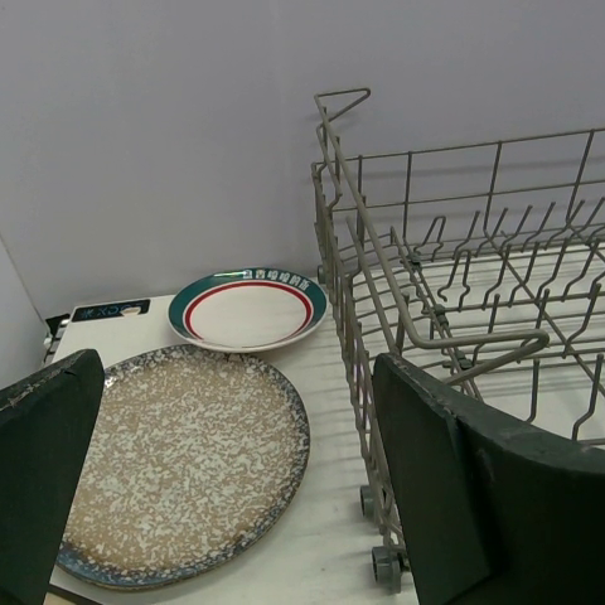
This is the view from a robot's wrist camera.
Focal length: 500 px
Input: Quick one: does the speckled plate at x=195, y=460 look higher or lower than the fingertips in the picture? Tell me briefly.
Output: The speckled plate at x=195, y=460 is lower in the picture.
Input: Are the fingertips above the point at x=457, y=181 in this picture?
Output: No.
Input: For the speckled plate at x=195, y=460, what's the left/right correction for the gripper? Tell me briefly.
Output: Looks like 4.9 centimetres left.
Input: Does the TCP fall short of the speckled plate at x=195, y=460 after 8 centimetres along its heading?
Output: Yes
